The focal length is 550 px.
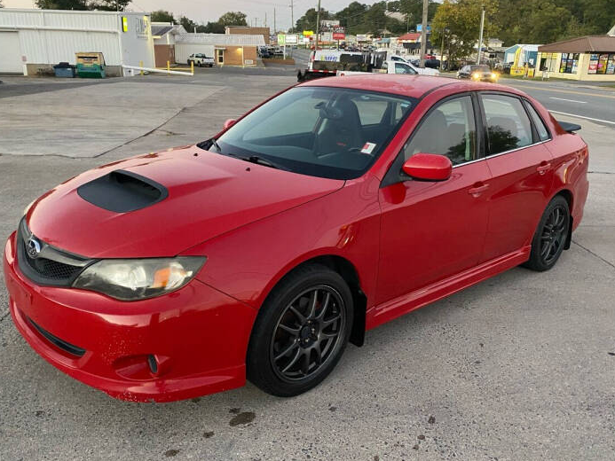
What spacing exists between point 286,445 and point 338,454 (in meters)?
0.25

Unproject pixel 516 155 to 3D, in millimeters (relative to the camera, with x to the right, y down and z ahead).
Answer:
(1554, -559, 4090)

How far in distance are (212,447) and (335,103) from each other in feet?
7.70

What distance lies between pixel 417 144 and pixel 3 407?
105 inches

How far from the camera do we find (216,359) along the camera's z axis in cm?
254

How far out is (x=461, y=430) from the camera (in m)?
2.74

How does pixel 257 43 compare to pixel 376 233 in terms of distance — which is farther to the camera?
pixel 257 43

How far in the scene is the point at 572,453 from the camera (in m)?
2.60

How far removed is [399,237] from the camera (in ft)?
10.5

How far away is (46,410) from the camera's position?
8.99ft

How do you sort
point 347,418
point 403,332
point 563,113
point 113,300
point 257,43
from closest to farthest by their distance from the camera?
point 113,300, point 347,418, point 403,332, point 563,113, point 257,43

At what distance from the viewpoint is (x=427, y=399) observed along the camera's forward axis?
2.97 meters

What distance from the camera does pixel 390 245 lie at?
3142mm

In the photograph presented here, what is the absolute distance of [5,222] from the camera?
5530 millimetres

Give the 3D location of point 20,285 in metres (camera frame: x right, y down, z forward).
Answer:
(-1.41, 0.27, 2.71)

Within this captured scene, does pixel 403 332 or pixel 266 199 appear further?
pixel 403 332

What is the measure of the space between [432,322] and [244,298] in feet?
5.91

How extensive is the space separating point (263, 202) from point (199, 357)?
804 mm

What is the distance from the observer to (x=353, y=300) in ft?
10.4

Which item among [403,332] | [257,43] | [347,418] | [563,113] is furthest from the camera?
[257,43]

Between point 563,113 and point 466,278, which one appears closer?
point 466,278

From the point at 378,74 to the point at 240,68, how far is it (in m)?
62.9

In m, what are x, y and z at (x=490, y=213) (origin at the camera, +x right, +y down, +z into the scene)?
(1.27, -0.12, 3.81)
